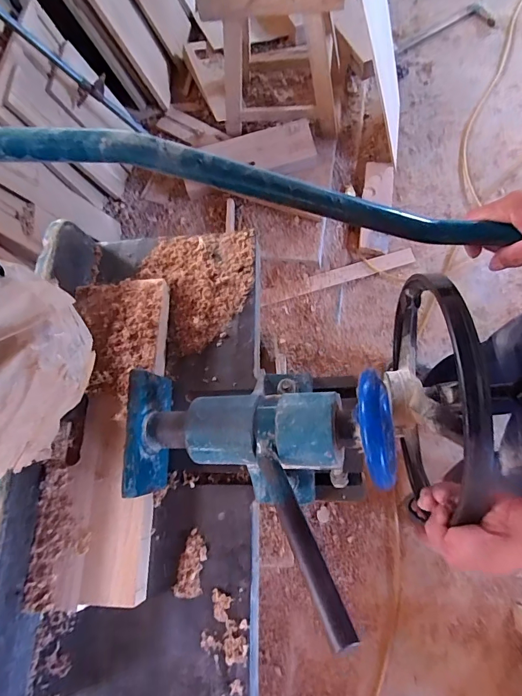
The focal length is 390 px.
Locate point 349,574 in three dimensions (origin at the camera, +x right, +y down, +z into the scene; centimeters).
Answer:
(25.9, 66.1, 114.2)

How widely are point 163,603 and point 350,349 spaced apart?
3.553 ft

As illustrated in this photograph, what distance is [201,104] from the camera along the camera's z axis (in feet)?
5.610

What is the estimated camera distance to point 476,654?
1.132 metres

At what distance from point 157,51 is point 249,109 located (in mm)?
536

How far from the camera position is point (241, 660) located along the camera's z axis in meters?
0.368

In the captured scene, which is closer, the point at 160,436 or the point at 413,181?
the point at 160,436

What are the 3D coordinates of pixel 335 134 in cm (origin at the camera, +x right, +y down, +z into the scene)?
(30.4, -87.3, 160.4)

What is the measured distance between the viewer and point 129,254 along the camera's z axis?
20.94 inches

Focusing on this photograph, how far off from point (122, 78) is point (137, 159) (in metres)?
1.621

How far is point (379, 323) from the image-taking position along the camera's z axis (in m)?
1.380

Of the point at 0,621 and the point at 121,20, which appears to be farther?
the point at 121,20

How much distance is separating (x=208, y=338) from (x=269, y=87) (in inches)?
64.72

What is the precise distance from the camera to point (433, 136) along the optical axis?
1.617 metres

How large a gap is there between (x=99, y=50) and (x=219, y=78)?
488mm

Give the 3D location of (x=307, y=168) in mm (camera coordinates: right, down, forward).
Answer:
(183, -701, 1530)

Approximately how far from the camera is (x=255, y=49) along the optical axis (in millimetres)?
1746

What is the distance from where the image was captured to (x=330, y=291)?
1.468m

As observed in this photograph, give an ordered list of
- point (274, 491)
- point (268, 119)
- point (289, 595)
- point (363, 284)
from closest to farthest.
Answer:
point (274, 491) < point (289, 595) < point (363, 284) < point (268, 119)

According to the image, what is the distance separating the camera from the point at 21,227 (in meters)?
1.115

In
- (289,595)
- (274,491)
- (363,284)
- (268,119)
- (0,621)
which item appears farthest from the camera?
(268,119)

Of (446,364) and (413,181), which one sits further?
(413,181)

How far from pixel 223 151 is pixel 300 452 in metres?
1.440
